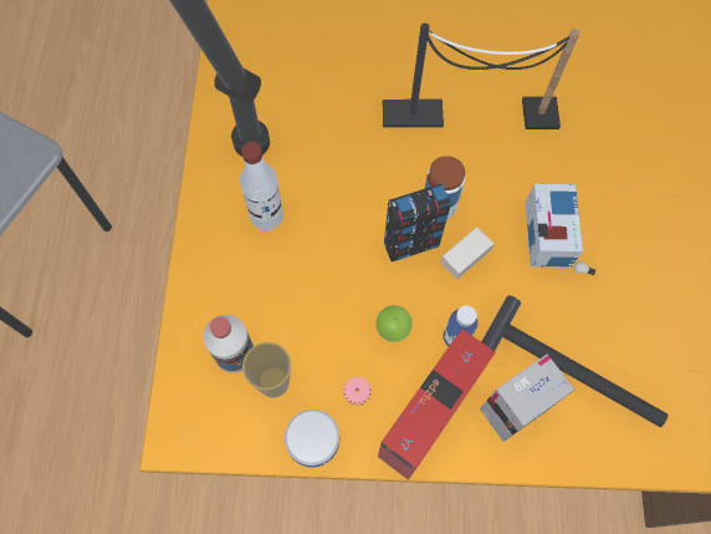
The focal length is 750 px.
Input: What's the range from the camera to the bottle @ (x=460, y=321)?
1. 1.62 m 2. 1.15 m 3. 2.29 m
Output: 2.
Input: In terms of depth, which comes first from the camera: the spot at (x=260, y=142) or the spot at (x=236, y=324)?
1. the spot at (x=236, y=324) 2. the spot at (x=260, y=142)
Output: 1.
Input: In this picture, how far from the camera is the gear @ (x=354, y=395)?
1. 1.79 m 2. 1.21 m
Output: 2.
